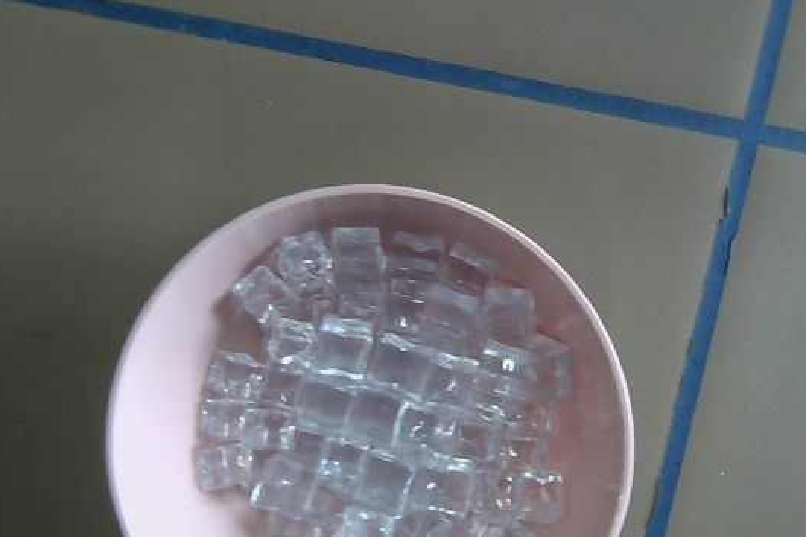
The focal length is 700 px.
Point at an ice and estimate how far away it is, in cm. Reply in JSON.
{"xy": [225, 466], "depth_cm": 32.0}
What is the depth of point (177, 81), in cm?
35.8
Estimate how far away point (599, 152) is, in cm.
35.1
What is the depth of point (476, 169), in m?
0.354
